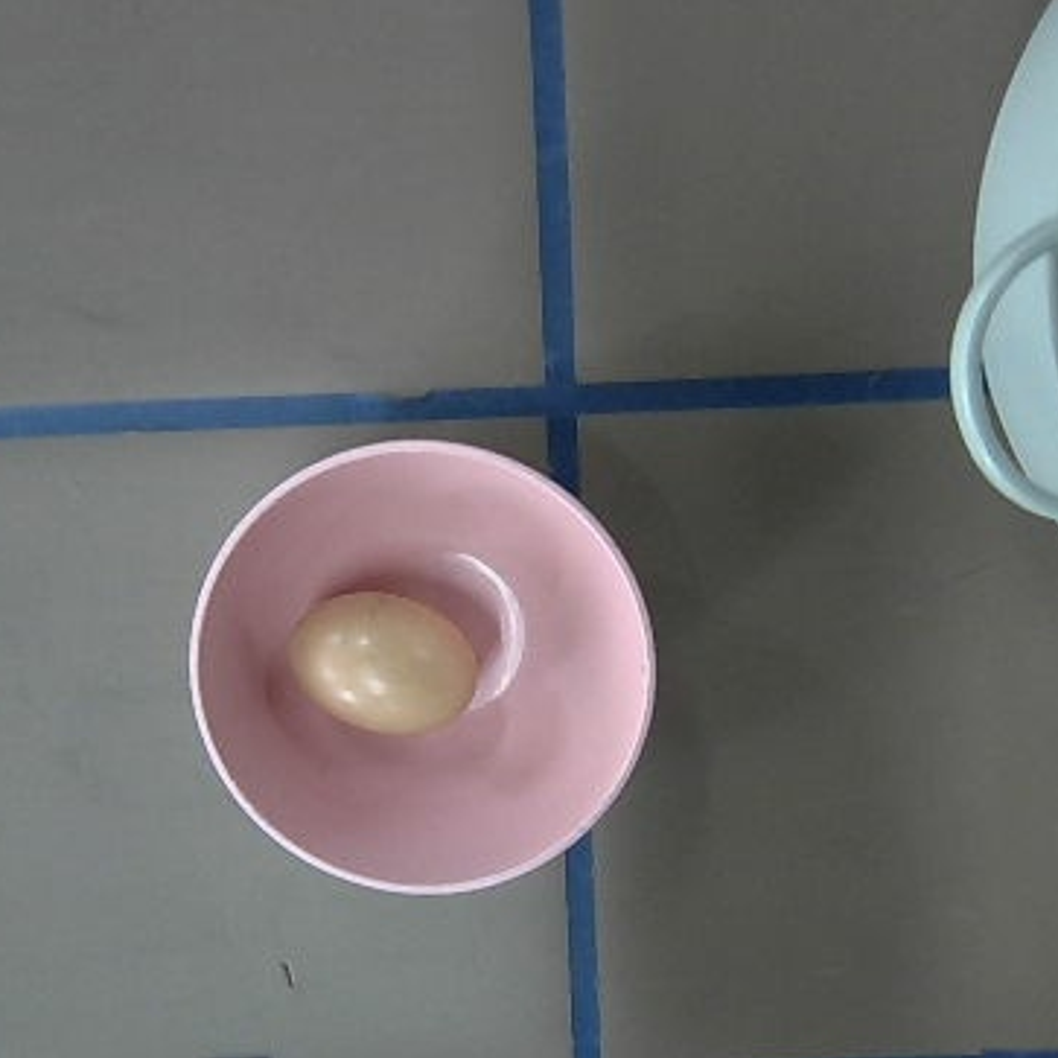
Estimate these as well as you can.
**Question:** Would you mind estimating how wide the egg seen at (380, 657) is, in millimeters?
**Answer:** That'd be about 57 millimeters.

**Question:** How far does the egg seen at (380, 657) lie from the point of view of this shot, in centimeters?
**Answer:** The camera is 41 centimeters from the egg seen at (380, 657).

